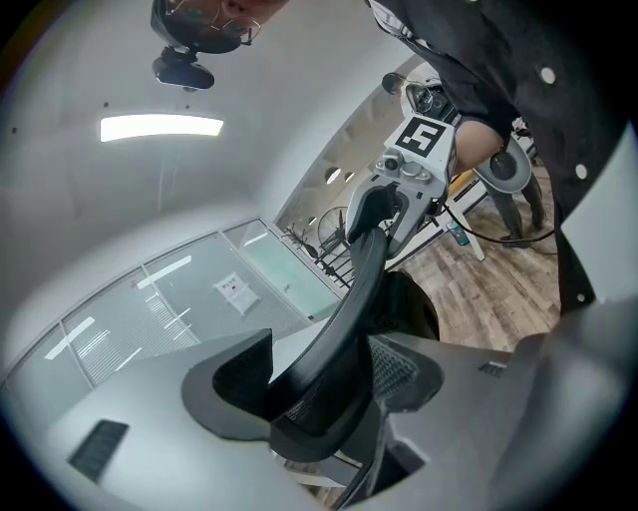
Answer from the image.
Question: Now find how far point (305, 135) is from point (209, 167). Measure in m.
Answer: 1.56

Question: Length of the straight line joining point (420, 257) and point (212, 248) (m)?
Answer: 2.66

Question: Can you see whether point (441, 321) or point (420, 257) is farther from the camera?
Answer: point (420, 257)

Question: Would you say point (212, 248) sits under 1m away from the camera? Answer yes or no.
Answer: No

